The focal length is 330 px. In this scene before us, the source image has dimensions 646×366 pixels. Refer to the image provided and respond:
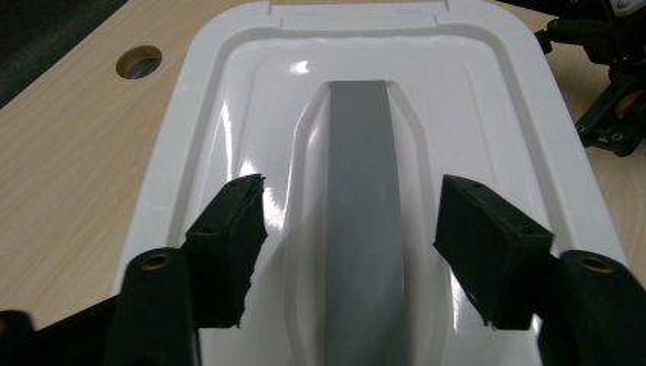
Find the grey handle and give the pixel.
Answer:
[363,199]

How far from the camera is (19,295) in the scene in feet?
0.806

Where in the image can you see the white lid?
(229,84)

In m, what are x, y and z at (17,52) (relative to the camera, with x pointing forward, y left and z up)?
(1.304, 1.212, 0.518)

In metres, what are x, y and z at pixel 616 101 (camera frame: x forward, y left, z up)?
(0.230, -0.205, 0.057)

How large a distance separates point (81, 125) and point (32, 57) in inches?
55.13

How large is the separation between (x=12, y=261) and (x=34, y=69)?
1410mm

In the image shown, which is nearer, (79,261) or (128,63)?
(79,261)

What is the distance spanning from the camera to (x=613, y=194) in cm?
25.7

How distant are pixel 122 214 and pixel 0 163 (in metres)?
0.139

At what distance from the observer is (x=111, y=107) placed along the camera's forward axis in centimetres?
32.4

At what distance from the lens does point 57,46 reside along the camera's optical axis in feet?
4.300

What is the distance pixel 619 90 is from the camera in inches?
9.07

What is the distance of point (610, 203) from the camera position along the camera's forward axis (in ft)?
0.832

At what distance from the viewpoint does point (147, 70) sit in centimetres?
35.1

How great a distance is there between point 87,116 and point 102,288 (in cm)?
17.6

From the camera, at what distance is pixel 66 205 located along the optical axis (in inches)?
10.95

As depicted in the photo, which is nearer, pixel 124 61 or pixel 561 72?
pixel 561 72

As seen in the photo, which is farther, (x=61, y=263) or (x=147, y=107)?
(x=147, y=107)
